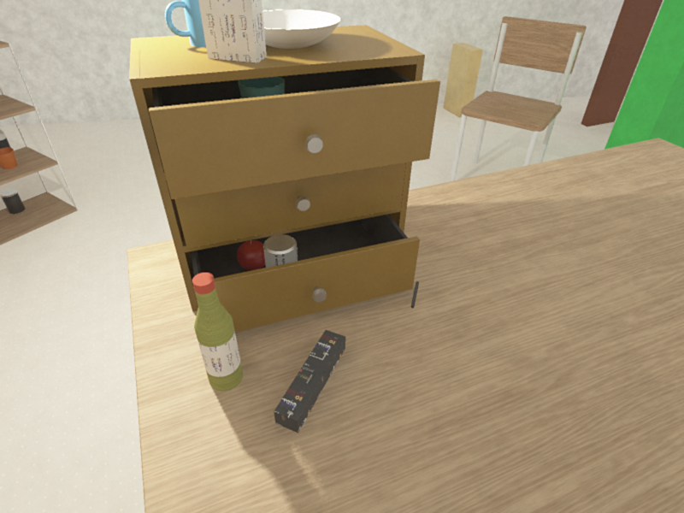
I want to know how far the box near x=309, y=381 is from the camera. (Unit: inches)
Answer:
about 29.4in
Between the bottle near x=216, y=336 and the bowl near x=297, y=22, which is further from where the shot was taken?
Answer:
the bowl
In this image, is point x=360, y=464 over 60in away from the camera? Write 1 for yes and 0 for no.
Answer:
0
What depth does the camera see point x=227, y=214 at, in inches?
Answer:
about 31.7in
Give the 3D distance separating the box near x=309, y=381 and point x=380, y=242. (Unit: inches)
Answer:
about 16.7in
